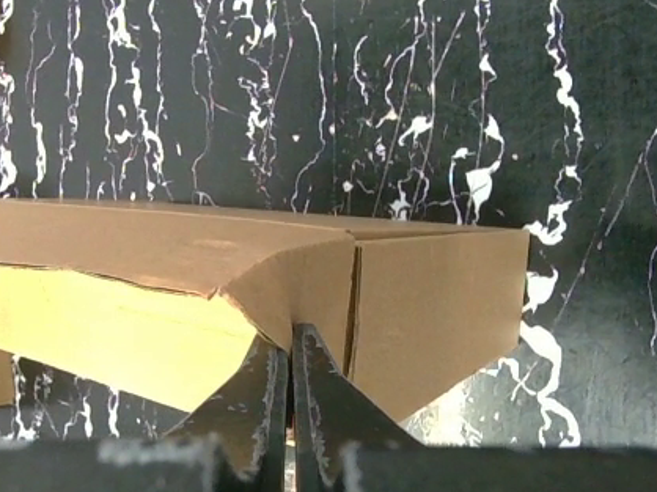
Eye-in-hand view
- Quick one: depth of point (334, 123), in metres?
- Estimated at 0.376 m.
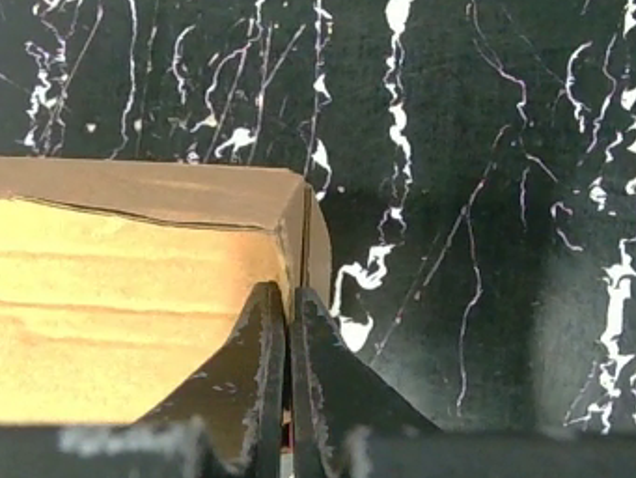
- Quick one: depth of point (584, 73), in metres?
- Estimated at 0.324 m.
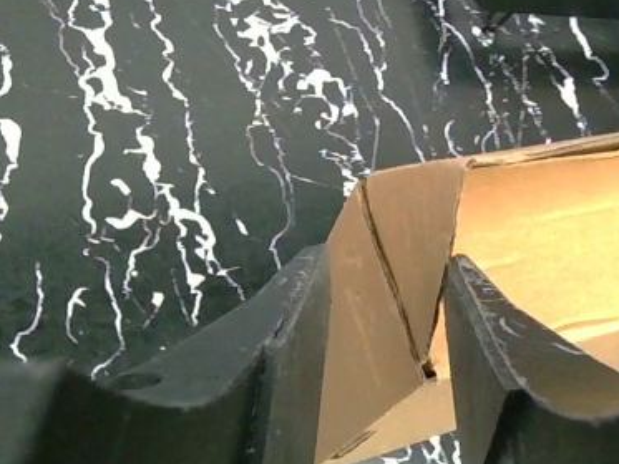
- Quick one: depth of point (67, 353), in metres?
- Estimated at 0.336 m.
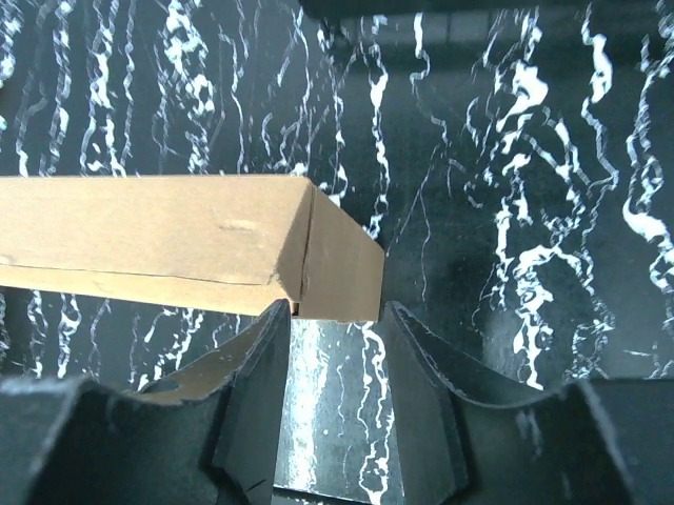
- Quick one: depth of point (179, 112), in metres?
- Estimated at 0.429 m.
